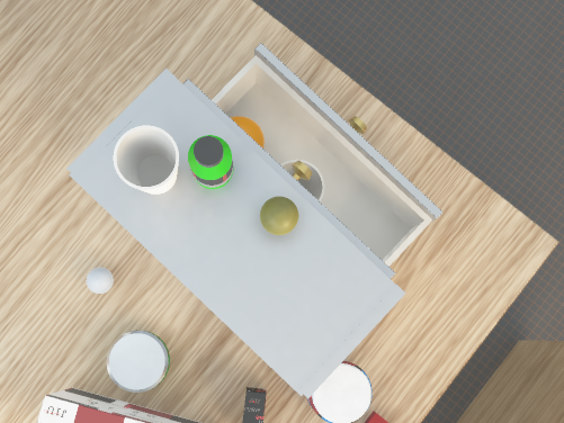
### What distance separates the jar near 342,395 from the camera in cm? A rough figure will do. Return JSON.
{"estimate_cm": 119}

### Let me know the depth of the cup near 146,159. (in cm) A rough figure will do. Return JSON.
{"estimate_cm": 103}

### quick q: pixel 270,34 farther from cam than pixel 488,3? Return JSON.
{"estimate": false}

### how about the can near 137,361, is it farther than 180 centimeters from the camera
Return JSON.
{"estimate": false}

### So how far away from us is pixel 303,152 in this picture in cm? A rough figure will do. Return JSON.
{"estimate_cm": 132}

